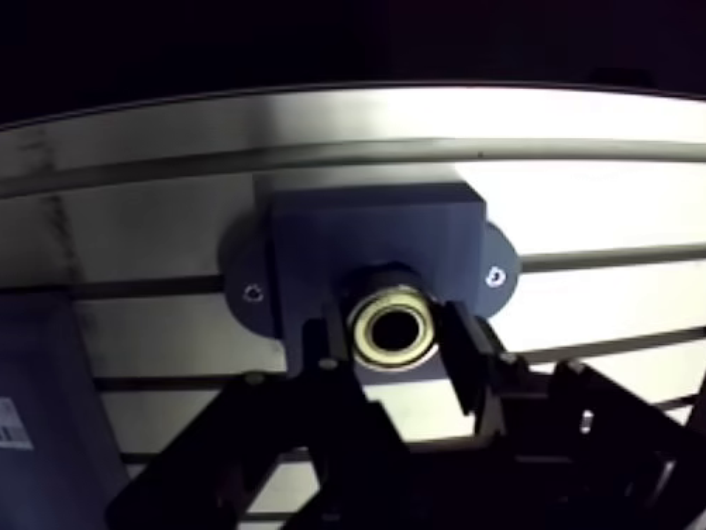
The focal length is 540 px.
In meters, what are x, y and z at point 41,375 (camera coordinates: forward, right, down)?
(0.219, -0.145, 0.052)

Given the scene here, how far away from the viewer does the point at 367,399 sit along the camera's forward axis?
11.4 centimetres

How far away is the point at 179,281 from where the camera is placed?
0.219 meters

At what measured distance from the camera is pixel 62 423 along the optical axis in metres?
0.233

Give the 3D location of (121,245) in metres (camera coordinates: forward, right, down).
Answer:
(0.203, -0.092, -0.008)

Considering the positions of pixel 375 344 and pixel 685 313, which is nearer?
pixel 375 344

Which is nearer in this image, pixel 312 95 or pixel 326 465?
pixel 326 465

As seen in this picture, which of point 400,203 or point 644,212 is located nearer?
point 400,203

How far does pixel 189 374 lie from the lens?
23.3cm

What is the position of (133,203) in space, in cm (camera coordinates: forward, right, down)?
(19.6, -8.4, -2.4)

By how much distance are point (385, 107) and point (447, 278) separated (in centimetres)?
6.6

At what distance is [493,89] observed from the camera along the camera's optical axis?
19.2 centimetres

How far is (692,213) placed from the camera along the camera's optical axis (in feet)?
0.731

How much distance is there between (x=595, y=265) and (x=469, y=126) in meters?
0.092

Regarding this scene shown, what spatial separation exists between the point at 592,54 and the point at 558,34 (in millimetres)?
17

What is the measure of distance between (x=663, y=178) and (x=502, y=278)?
0.092 meters

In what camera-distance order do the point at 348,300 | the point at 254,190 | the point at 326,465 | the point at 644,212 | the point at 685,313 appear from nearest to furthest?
the point at 326,465 → the point at 348,300 → the point at 254,190 → the point at 644,212 → the point at 685,313

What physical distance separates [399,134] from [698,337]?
0.209 metres

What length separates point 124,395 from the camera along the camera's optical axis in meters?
0.235

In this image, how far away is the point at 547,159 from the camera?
206 millimetres

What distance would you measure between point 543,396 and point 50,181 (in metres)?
0.194

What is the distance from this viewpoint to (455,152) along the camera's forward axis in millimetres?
205

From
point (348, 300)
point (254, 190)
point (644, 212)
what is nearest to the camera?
point (348, 300)
